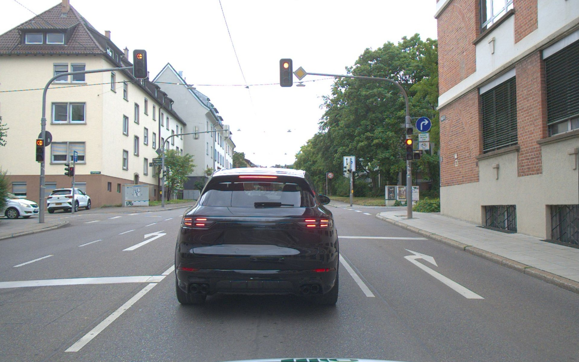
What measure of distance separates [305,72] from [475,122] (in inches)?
267

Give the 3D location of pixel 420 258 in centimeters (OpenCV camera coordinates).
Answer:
(258, 157, 996)

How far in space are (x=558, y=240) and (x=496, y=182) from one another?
3631 mm

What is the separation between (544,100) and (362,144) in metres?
28.4

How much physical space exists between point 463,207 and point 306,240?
44.5 feet

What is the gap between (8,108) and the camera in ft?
121

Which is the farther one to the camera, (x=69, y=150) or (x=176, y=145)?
(x=176, y=145)

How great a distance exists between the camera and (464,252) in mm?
11063

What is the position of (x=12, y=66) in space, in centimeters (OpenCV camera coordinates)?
(-2144, -810, 3706)

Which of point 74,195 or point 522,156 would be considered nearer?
point 522,156

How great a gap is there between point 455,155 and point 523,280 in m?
11.0

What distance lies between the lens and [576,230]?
36.2ft

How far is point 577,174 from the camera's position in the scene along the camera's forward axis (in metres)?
10.8

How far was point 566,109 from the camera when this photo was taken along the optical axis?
11.7 metres

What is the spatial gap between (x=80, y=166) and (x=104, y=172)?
1.80 metres

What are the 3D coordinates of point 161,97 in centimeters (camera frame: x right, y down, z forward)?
(-1624, -936, 5944)

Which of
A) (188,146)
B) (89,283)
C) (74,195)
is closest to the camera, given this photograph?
(89,283)

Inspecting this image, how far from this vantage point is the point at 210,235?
5.37 meters

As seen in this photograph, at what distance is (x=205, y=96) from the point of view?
230ft

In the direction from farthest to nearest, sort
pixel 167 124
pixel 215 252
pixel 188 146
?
1. pixel 188 146
2. pixel 167 124
3. pixel 215 252

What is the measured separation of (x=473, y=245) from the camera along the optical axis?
37.3 feet

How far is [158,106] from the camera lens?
53.9 m
